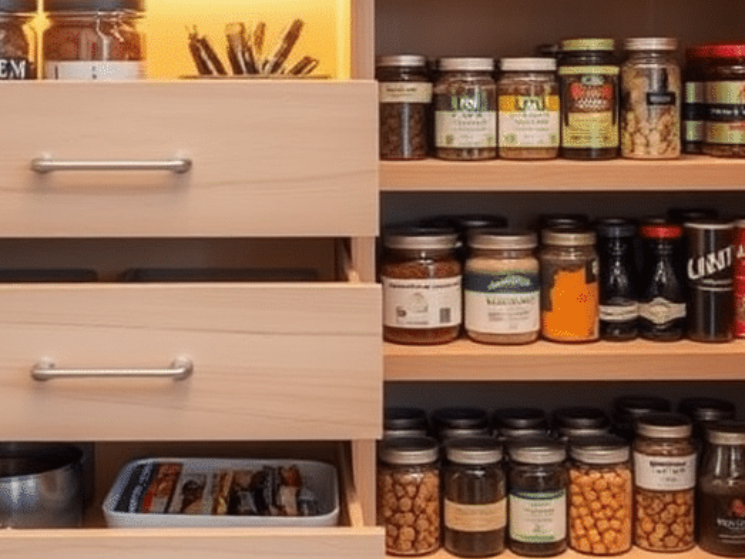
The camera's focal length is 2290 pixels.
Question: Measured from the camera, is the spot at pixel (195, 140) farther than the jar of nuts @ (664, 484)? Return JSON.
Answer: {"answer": false}

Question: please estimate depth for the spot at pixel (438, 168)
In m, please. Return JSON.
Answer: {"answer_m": 2.256}

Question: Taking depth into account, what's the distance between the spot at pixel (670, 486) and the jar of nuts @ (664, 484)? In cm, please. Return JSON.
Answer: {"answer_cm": 0.6}

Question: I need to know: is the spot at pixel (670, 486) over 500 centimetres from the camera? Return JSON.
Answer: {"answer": false}

